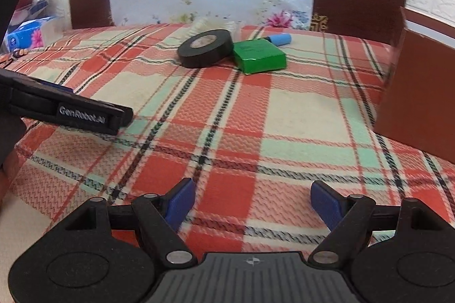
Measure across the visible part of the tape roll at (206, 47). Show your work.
Real span ≈ 6.7 cm
Edges: (180, 60), (231, 37)
Span in pixels = √((231 − 180)² + (60 − 37)²) = 56 px
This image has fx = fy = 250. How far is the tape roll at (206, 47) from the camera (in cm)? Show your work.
Depth = focal length × real span / span in pixels = 250 × 6.7 / 56 = 29.9 cm
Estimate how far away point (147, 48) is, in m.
0.34
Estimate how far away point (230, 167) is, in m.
0.17
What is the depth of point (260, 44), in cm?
31.0
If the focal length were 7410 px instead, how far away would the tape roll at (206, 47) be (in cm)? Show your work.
Depth = focal length × real span / span in pixels = 7410 × 6.7 / 56 = 886.6 cm
